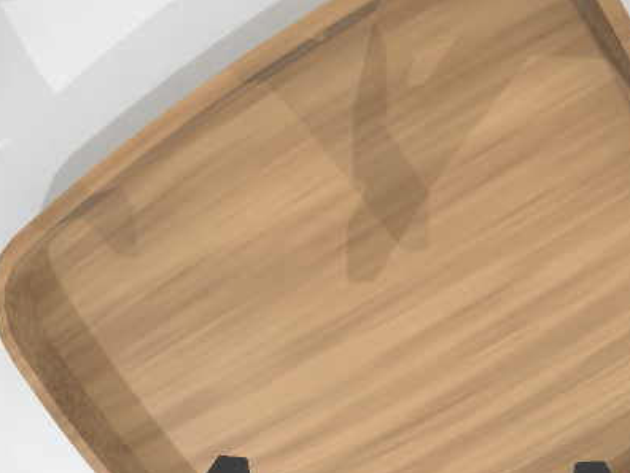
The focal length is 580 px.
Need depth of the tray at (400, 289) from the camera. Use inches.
approximately 6.6 in
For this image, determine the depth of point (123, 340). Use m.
approximately 0.187 m
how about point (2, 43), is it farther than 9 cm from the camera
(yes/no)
yes
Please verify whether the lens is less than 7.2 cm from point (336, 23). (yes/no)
no
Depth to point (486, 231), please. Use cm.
approximately 16.1 cm
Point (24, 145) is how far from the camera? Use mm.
approximately 182 mm
